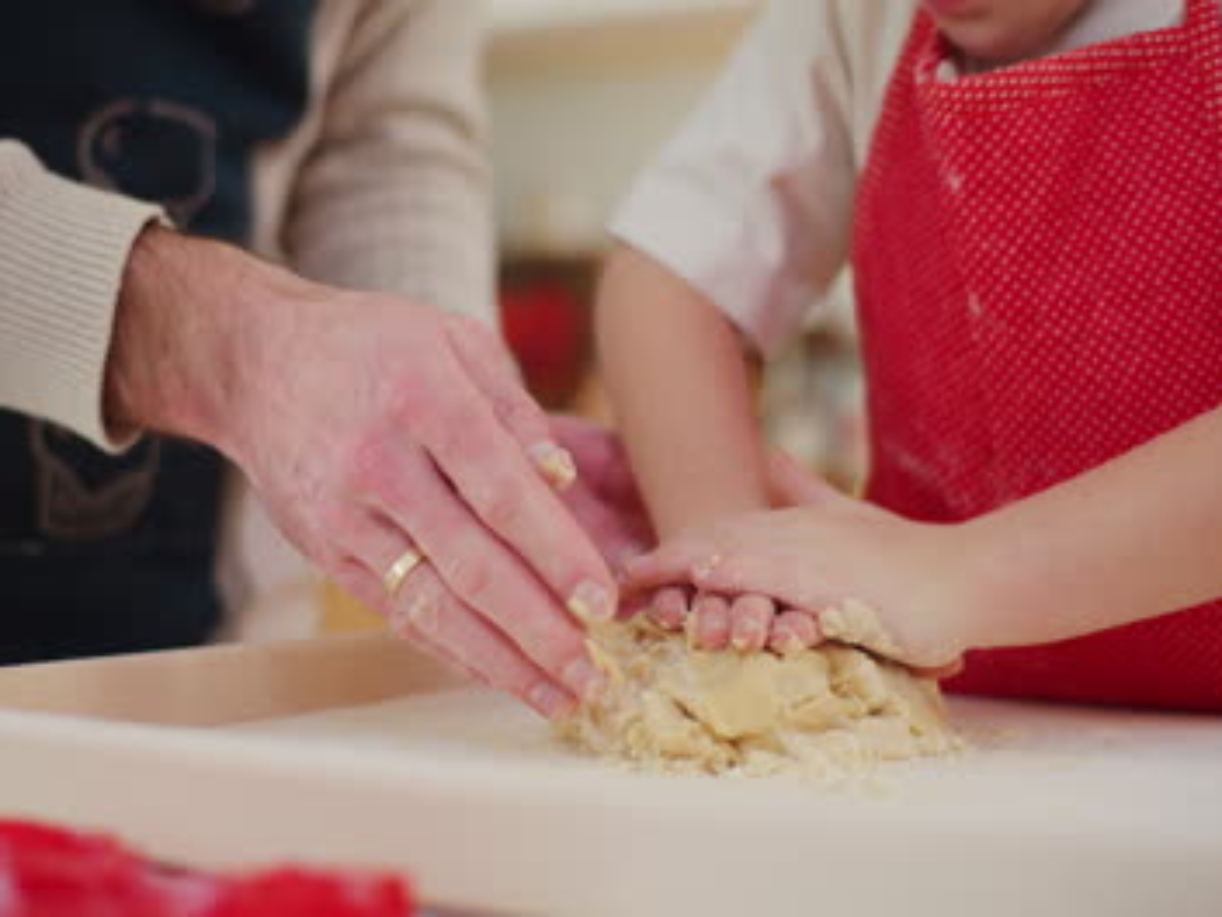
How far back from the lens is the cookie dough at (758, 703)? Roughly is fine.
Close to 34 inches.

